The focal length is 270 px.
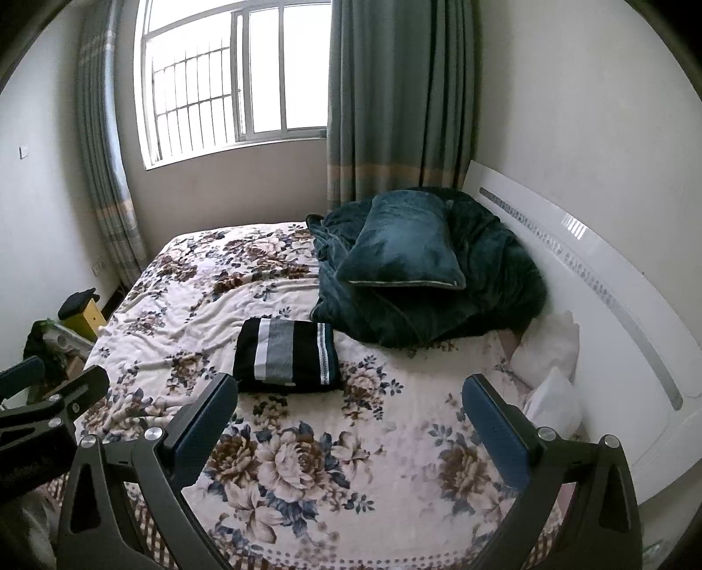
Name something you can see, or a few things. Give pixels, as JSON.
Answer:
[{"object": "white headboard", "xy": [614, 281]}]

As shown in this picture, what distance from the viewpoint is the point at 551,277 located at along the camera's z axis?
0.71m

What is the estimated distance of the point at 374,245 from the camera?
0.78m

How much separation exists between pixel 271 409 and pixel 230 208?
1.32 metres

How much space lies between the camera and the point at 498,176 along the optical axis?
1014mm

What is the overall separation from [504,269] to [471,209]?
1.197 ft

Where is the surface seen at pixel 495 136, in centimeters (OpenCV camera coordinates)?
(72.0, -77.6, 100.7)

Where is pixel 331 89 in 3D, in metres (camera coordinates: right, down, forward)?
(-0.078, -0.988, 1.019)

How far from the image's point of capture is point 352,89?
3.367 ft

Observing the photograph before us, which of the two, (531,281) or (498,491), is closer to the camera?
(498,491)

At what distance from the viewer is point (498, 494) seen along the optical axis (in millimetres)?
389

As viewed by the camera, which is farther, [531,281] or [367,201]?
[367,201]

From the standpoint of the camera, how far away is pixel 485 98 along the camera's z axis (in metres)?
0.99

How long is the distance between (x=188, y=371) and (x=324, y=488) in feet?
1.59

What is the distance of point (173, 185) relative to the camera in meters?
1.32

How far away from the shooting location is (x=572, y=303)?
611 mm

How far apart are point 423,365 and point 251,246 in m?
0.91

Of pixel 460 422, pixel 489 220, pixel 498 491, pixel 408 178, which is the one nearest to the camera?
pixel 498 491
